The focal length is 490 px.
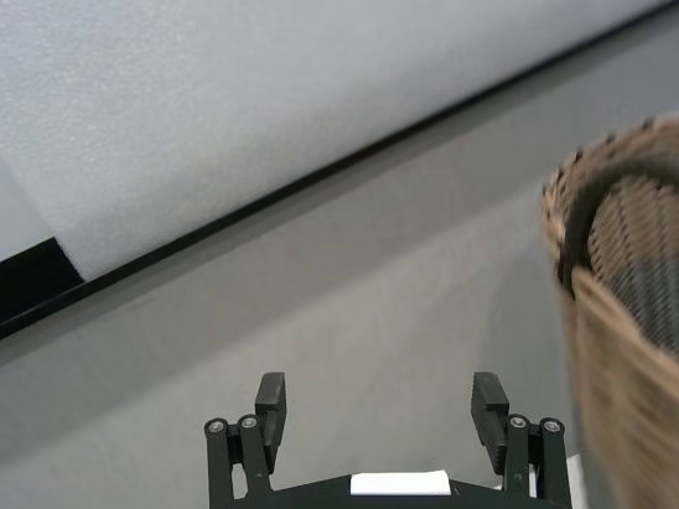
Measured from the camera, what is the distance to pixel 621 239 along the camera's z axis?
426 mm

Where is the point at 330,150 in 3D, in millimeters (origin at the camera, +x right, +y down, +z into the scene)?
(-9, -101, 472)

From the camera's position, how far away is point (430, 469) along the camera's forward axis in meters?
0.652

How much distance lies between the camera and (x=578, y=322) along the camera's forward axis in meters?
0.289

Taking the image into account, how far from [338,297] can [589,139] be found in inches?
13.40

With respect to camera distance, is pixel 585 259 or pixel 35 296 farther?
pixel 35 296

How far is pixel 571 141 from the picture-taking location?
546 millimetres

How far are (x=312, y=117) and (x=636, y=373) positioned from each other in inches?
13.24

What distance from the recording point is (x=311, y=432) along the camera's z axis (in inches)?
23.53

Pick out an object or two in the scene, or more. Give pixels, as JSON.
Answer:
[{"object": "basket", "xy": [652, 353]}]

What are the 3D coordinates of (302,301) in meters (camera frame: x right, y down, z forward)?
(-0.040, 0.052, 0.542)

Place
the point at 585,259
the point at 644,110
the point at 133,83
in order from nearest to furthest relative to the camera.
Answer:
the point at 585,259 < the point at 133,83 < the point at 644,110

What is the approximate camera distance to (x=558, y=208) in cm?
34.0

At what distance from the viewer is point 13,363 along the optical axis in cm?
50.7

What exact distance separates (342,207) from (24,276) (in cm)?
31.3

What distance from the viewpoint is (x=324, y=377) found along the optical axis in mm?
576

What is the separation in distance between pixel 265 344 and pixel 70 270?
0.695 ft

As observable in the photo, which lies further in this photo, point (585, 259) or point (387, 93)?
point (387, 93)
